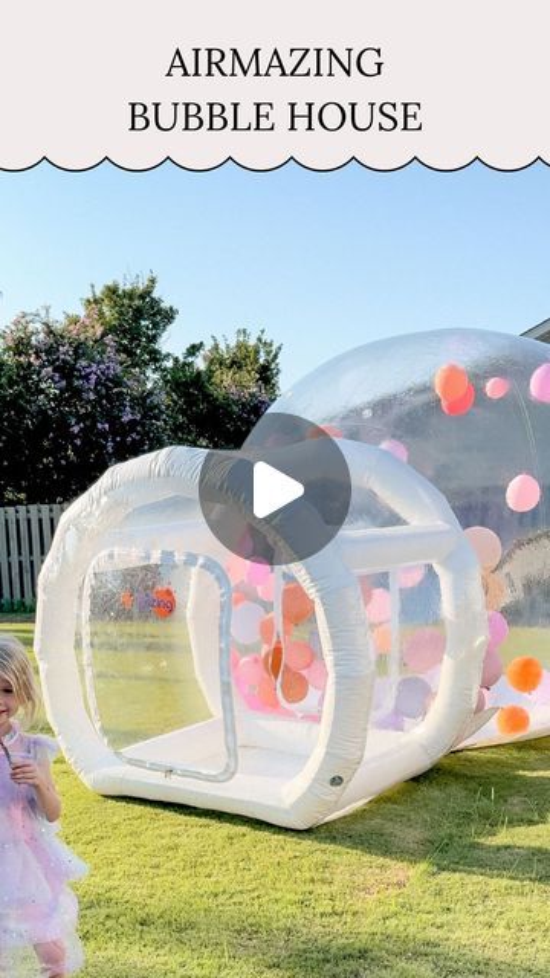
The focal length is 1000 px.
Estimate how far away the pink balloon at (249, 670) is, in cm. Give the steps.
Opposite edges: (250, 655), (250, 686)
Real size ~ 14.1 cm
Size in the image = 686 - 655 = 31 px
Depth = focal length * real size / size in the image = 1000 * 14.1 / 31 = 454.8 cm
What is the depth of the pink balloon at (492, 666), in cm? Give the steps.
Opposite edges: (493, 646), (488, 689)
Real size ~ 19.6 cm
Size in the image = sqrt((493 - 488)**2 + (689 - 646)**2) = 43 px
Depth = focal length * real size / size in the image = 1000 * 19.6 / 43 = 455.8 cm
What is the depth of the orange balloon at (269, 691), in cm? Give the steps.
Opposite edges: (263, 672), (269, 710)
Real size ~ 17.8 cm
Size in the image = sqrt((269 - 263)**2 + (710 - 672)**2) = 38 px
Depth = focal length * real size / size in the image = 1000 * 17.8 / 38 = 468.4 cm
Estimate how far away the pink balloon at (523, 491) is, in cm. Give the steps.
Opposite edges: (523, 473), (523, 513)
Real size ~ 18.9 cm
Size in the image = 513 - 473 = 40 px
Depth = focal length * real size / size in the image = 1000 * 18.9 / 40 = 472.5 cm
